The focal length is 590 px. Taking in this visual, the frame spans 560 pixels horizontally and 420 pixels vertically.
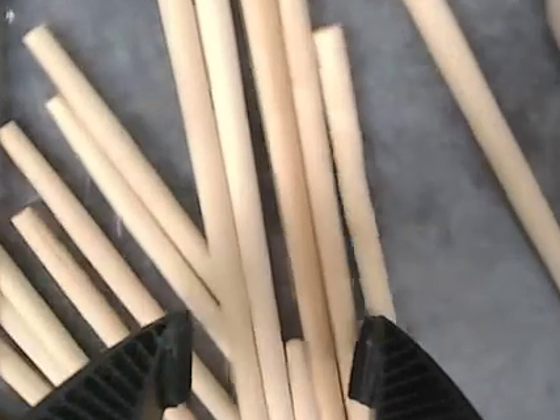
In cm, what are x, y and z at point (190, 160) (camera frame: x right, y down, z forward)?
(-1.8, -1.0, 11.9)

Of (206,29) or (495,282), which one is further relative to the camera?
(495,282)

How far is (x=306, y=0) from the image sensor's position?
108 mm

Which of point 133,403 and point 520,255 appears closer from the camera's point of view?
point 133,403

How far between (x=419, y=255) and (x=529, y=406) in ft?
0.17

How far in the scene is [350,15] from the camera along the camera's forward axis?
11.0 centimetres

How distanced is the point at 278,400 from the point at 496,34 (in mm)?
90

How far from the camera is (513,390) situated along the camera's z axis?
0.15 meters

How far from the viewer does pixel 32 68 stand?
0.11 meters

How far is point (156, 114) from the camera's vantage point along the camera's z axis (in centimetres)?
11.4

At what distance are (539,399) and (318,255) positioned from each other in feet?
0.23

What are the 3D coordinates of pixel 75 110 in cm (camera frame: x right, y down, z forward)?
(-3.9, -1.9, 11.1)

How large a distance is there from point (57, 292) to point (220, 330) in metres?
0.04

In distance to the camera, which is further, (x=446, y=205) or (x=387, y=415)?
(x=446, y=205)

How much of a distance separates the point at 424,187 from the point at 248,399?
0.06 metres

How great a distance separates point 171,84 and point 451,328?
83mm

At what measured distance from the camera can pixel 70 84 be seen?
10.9 cm

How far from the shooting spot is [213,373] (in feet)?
0.46

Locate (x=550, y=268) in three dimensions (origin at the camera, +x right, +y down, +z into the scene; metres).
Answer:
(0.057, 0.013, 0.134)

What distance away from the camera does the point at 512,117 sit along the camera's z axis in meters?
0.12

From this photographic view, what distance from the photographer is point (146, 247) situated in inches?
4.85
